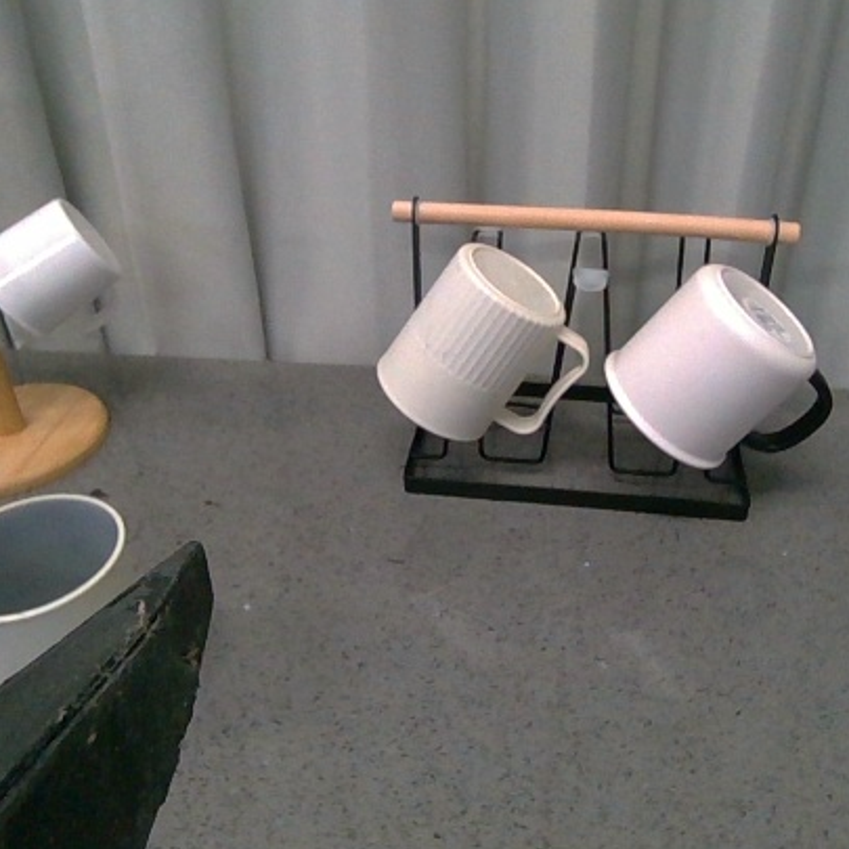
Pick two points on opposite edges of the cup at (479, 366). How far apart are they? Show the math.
Physical size ≈ 11.4 cm
Edges: (430, 432), (543, 281)
Apparent size = √((543 − 430)² + (432 − 281)²) = 189 px
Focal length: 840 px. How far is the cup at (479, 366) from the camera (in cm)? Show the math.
Distance = focal length × physical size / apparent size = 840 × 11.4 / 189 = 50.7 cm
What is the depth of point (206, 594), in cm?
9.9
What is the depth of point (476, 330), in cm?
47.3
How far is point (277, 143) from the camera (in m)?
0.628
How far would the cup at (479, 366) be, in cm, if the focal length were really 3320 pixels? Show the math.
Distance = focal length × physical size / apparent size = 3320 × 11.4 / 189 = 200.3 cm
